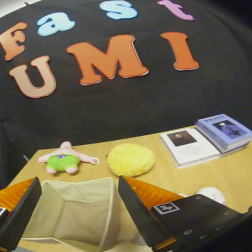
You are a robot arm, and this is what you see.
**Question:** Does the camera see the white book located at x=189, y=146 at a greater distance than the fluffy yellow ball located at x=130, y=160? (yes/no)
**Answer:** yes

**Question:** Which sits closer to the camera, the surface at x=170, y=166 or the surface at x=184, y=43, in this frame?
**Answer:** the surface at x=170, y=166

**Question:** From the viewpoint of this shot, is the small pink plush toy located at x=66, y=158 under 30 centimetres away? (yes/no)
**Answer:** no

**Question:** The fluffy yellow ball located at x=130, y=160 is how far from the white book located at x=189, y=146?
**Answer:** 27.2 centimetres

**Question:** what is distance of the surface at x=70, y=218 to the camera
**Answer:** 31.9 centimetres

**Question:** How far is the surface at x=129, y=131 from where the picture was taken?
**Answer:** 85.2 centimetres

**Question:** I'd like to know the distance between the small pink plush toy located at x=66, y=158 and the surface at x=96, y=78.
**Answer:** 45.6 centimetres

